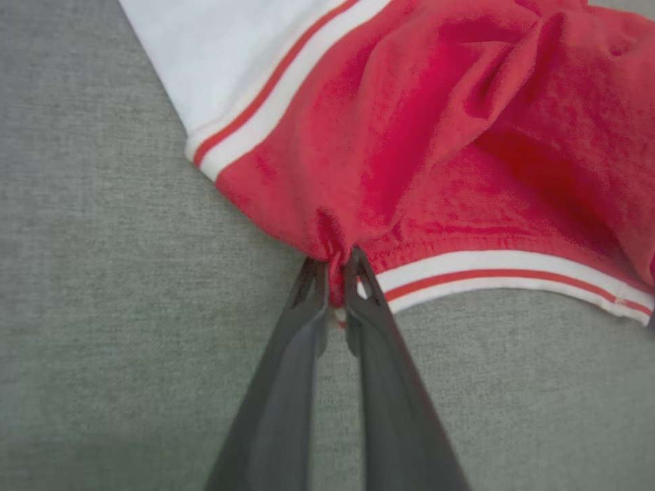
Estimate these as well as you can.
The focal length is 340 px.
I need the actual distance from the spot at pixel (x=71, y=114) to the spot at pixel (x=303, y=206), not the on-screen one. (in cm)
About 8.1 centimeters
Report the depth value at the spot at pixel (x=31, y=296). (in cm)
About 9.5 centimeters
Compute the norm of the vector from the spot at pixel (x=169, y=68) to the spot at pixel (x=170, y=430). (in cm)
About 12.1 centimeters
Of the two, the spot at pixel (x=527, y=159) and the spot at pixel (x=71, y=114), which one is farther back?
The spot at pixel (x=527, y=159)
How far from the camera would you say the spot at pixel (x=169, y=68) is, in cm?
About 11.2 centimeters
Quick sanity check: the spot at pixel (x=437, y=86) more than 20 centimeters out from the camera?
No
